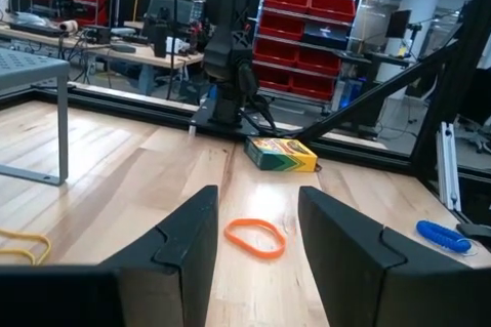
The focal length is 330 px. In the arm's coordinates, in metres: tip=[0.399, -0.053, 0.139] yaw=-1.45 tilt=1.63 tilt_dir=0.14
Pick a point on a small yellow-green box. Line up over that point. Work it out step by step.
Small yellow-green box: at (279, 154)
Where the gripper would land: below the image
Error right in the image ~ 0.078 m
Error up in the image ~ 0.384 m
Image right, in the arm's axes = (cos(yaw), sin(yaw)) = (cos(-1.45), sin(-1.45)) = (0.121, -0.993)
Image up, in the arm's axes = (-sin(yaw), cos(yaw)) = (0.993, 0.121)
Move = error right * image right + error up * image up = 0.078 * (0.121, -0.993) + 0.384 * (0.993, 0.121) = (0.391, -0.031) m
New position = tip + move = (0.399, -0.053) + (0.391, -0.031) = (0.790, -0.084) m
Length of the move = sqrt(0.391**2 + (-0.031)**2) = 0.392 m
Lined up before the move (within 0.02 m)? 0.392 >= 0.02, so no
